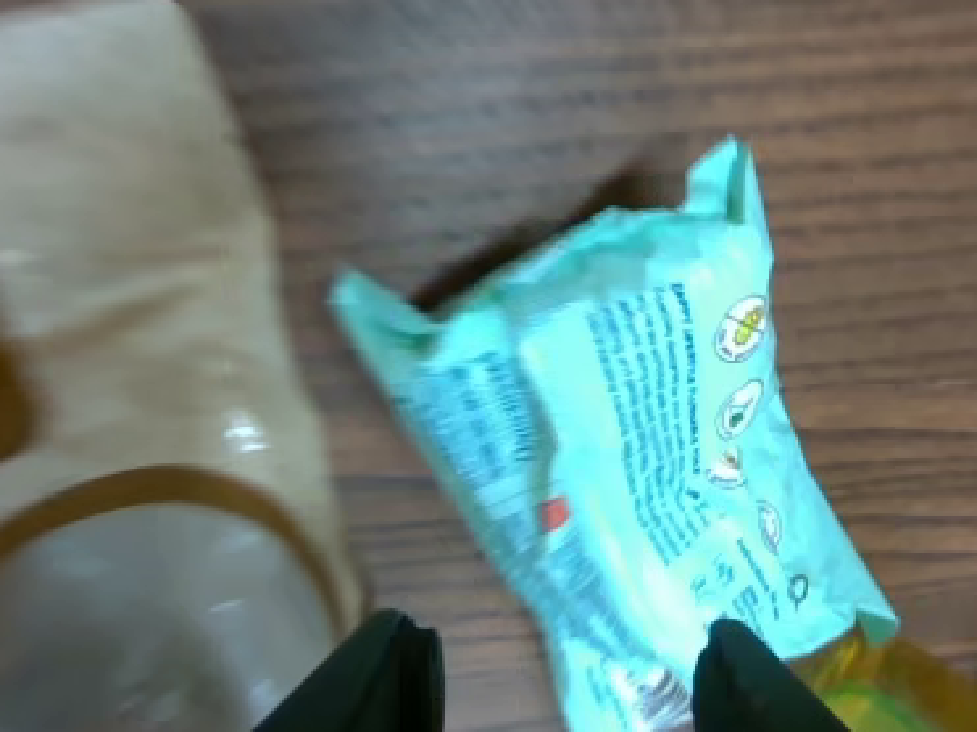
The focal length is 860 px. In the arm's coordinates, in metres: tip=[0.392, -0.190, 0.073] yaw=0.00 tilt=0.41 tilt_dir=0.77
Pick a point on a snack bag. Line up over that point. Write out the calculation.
Snack bag: at (585, 388)
Going straight down, the gripper lands at: (449, 480)
Offset right in the image: about 0.023 m
Offset up in the image: about 0.018 m
Image right, in the arm's axes = (cos(yaw), sin(yaw)) = (cos(0.00), sin(0.00)) = (1.000, 0.000)
Image up, in the arm's axes = (-sin(yaw), cos(yaw)) = (0.000, 1.000)
Move = offset right * image right + offset up * image up = 0.023 * (1.000, 0.000) + 0.018 * (0.000, 1.000) = (0.023, 0.018) m
Goal = tip + move = (0.392, -0.190) + (0.023, 0.018) = (0.415, -0.172) m
Distance to move = sqrt(0.023^2 + 0.018^2) = 0.029 m
Lined up before moving (within 0.02 m)? 0.029 >= 0.02, so no
